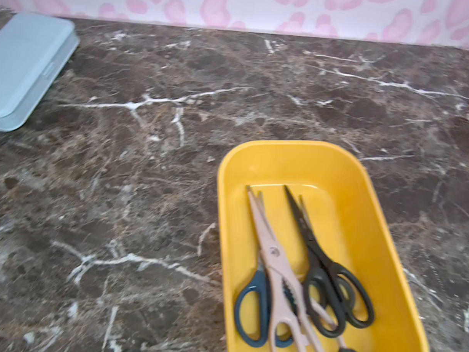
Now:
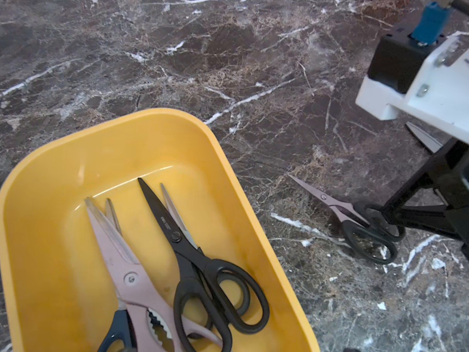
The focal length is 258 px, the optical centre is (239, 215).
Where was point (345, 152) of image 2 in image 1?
[446, 225]
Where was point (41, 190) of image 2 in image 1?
[235, 168]
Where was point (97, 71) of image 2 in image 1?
[265, 100]
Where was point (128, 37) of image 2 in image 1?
[291, 85]
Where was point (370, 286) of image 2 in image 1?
[451, 337]
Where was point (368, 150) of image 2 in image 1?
[466, 231]
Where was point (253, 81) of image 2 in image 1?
[380, 146]
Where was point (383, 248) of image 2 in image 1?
[467, 311]
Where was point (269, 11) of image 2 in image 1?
[401, 99]
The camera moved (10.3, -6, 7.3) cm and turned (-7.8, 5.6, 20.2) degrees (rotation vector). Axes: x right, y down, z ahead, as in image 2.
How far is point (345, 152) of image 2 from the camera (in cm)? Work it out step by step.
In image 1: (446, 225)
Lens distortion: small
Corrected for the turn = (446, 225) rotated by (7.8, -5.6, -20.2) degrees = (397, 126)
Parallax in x = 397 - 345 = 52 px
Pixels from centre = 397 - 239 = 158 px
Depth = (focal length * move right - pixels from centre * move ahead) / parallax = (258 * 10.3 - 158 * 7.3) / 52 = (2657.4 - 1153.4) / 52 = 1504 / 52 = 28.9 cm
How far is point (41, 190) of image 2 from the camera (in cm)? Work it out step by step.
In image 1: (235, 168)
Lens distortion: small
Corrected for the turn = (235, 168) rotated by (7.8, -5.6, -20.2) degrees = (187, 140)
Parallax in x = 187 - 41 = 146 px
Pixels from centre = 187 - 239 = -52 px
Depth = (focal length * move right - pixels from centre * move ahead) / parallax = (258 * 10.3 - (-52) * 7.3) / 146 = (2657.4 - (-379.6)) / 146 = 3037 / 146 = 20.8 cm
